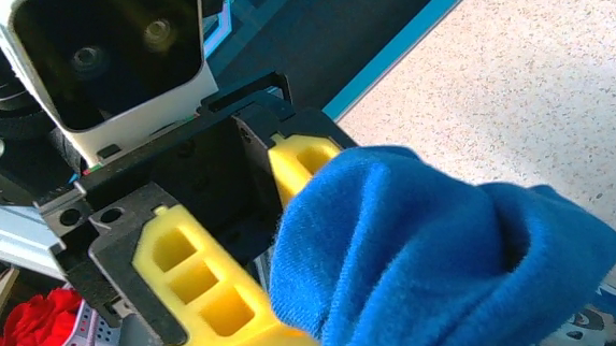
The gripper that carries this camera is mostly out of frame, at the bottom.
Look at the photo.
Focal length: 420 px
From what the wrist cam shows, up or down to be dead-on the blue fabric at pixel (397,255)? Answer in a sentence.
Pointing the TCP at the blue fabric at pixel (397,255) means moving it in the image up.
Side offset from my fingertips to the blue fabric at pixel (397,255)? Roughly is fine. Answer in a sentence.
The off-center distance of the blue fabric at pixel (397,255) from the gripper centerline is 1cm right.
Work out how far the blue fabric at pixel (397,255) is from the camera's viewpoint. Roughly is fine. Answer in a sentence.
The camera sees the blue fabric at pixel (397,255) at a depth of 7cm.
